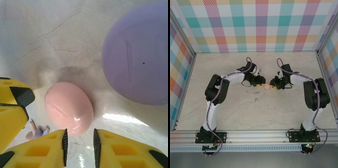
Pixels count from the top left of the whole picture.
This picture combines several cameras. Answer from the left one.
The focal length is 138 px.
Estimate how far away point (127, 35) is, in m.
0.06
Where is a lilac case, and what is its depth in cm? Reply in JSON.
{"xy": [149, 52], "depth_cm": 5.9}
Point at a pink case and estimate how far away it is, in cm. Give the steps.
Location: (69, 107)
Edge pixels: (53, 85), (85, 131)
Size in pixels = sqrt((85 - 53)^2 + (131 - 85)^2) = 56 px
True size: about 4.6 cm
Distance = focal length * true size / size in pixels = 138 * 4.6 / 56 = 11.3 cm
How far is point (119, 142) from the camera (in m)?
0.07
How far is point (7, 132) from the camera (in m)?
0.10
